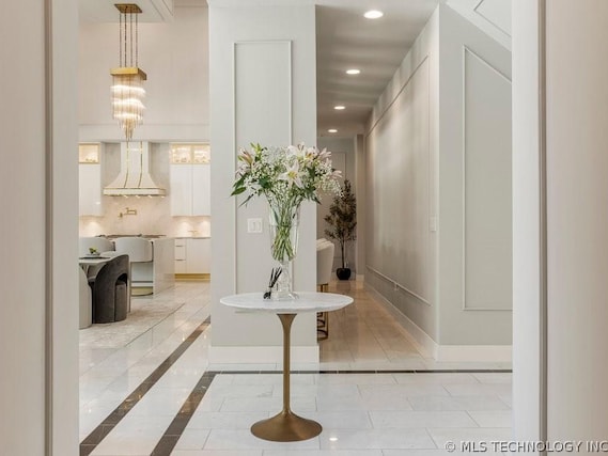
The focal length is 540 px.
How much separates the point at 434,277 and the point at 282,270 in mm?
2043

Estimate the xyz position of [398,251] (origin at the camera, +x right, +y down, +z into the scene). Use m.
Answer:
(1.19, 0.30, 6.88)

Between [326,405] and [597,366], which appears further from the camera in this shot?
[326,405]

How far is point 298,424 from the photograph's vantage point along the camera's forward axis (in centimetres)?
313

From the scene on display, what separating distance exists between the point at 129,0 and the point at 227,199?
2862 millimetres

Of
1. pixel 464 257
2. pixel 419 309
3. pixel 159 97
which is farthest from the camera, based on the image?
pixel 159 97

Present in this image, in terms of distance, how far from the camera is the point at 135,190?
11.4 meters

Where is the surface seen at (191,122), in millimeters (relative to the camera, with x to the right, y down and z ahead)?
(-2347, -2213, 11398)

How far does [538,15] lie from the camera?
4.95 feet

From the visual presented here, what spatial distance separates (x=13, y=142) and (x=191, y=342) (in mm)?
4563

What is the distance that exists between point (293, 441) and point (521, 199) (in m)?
1.99

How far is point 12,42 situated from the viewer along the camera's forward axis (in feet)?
4.09

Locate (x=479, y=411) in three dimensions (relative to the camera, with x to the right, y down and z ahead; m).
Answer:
(1.10, 1.15, 3.42)

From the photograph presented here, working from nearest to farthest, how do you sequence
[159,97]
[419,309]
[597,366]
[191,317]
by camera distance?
1. [597,366]
2. [419,309]
3. [191,317]
4. [159,97]

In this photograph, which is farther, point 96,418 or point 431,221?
point 431,221

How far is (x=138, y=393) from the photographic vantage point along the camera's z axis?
386 cm

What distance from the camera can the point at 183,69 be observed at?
37.4ft

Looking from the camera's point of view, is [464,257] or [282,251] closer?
[282,251]

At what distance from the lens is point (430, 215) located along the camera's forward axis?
506 cm

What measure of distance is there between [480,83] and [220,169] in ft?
7.81

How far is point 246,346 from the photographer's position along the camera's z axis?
477 centimetres

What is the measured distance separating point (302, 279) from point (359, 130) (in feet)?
24.0

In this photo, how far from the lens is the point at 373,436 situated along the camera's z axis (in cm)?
302
